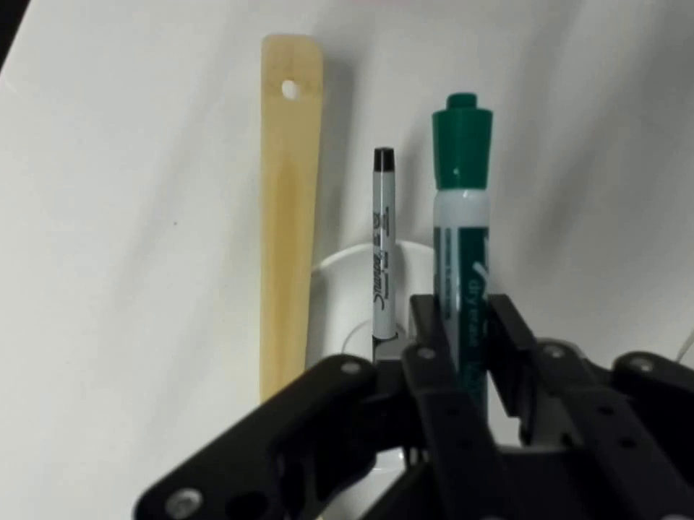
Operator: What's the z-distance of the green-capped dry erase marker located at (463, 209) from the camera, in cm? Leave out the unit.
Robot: 16
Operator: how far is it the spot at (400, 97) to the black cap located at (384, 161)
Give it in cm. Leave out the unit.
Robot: 5
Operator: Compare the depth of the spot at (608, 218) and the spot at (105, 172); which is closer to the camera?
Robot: spot at (105, 172)
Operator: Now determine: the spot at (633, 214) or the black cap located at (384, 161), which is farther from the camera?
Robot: spot at (633, 214)
